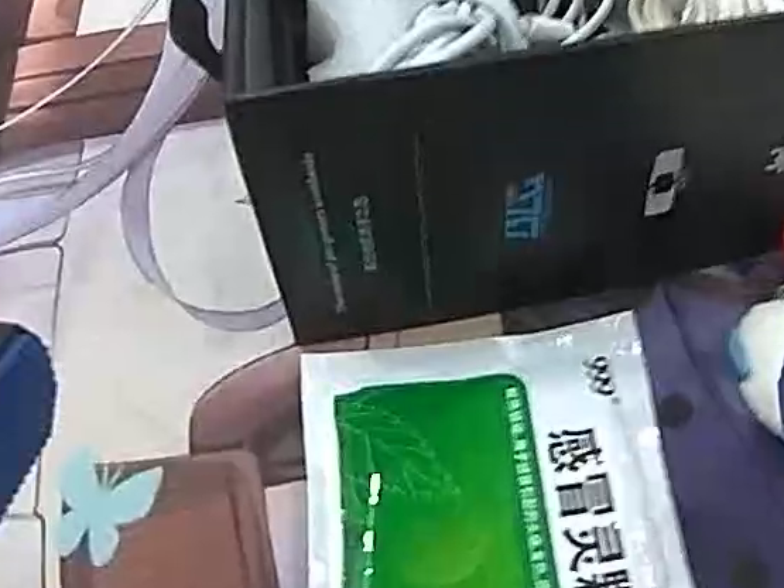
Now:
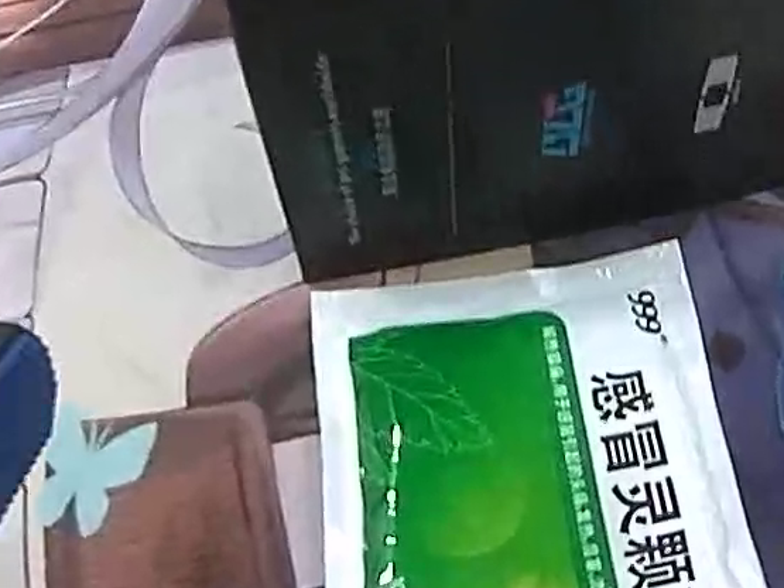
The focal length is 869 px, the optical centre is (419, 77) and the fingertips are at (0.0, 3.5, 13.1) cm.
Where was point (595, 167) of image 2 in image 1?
[555, 247]
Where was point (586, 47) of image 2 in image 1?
[547, 141]
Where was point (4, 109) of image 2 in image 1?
[24, 178]
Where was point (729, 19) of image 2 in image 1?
[680, 113]
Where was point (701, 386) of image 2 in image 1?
[648, 442]
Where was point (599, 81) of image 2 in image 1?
[557, 171]
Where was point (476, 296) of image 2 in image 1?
[449, 359]
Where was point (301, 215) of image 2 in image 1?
[292, 285]
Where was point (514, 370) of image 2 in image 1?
[480, 426]
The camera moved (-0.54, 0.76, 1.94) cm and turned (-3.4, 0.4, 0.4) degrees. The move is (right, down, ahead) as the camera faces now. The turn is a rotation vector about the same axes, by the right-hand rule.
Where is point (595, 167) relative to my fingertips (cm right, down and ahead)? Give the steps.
Match in image 1: (555, 247)
Lens distortion: small
Without the rotation = (555, 247) rotated by (3.4, -0.4, -0.4) degrees = (548, 193)
Disparity in x = 548 − 595 = -47 px
Pixels from centre = 548 − 419 = 129 px
Depth = (focal length × move right − pixels from centre × move ahead) ÷ disparity = (869 × (-0.54) − 129 × 1.94) ÷ (-47) = (-469.26 − 250.26) ÷ (-47) = -719.52 ÷ (-47) = 15.3 cm
Right of the camera = (x − centre x) × depth ÷ focal length = (595 − 419) × 15.3 ÷ 869 = 3.1 cm
Down from the camera = (y − centre y) × depth ÷ focal length = (167 − 77) × 15.3 ÷ 869 = 1.6 cm
Offset = (right, down, depth) − fingertips = (3.1, 1.6, 15.3) − (0.0, 3.5, 13.1) = (3.1, -1.9, 2.2) cm
Is that point where the fingertips would close? no
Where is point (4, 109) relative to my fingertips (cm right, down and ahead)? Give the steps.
Match in image 1: (24, 178)
Lens distortion: too large to triangulate
Estimated depth ≈ 20.8 cm
Right of the camera ≈ -10.8 cm
Down from the camera ≈ 0.8 cm
Offset = (right, down, depth) − fingertips = (-10.8, 0.8, 20.8) − (0.0, 3.5, 13.1) = (-10.8, -2.7, 7.7) cm
Is that point where the fingertips would close? no
